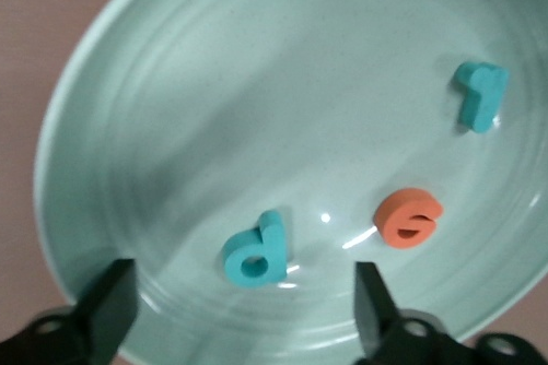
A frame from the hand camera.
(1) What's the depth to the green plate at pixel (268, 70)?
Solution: 135 millimeters
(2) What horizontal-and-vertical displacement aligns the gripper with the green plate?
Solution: 8 millimeters to the right; 79 millimeters up
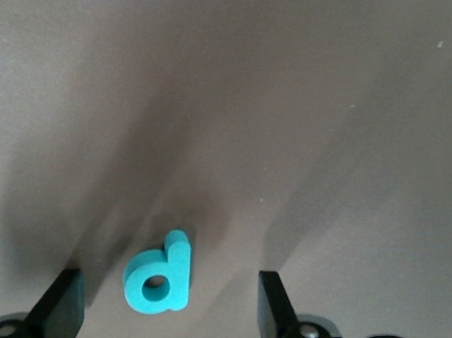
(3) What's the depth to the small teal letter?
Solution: 146 millimeters
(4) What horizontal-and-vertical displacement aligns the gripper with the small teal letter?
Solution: 1 millimeter to the left; 17 millimeters up
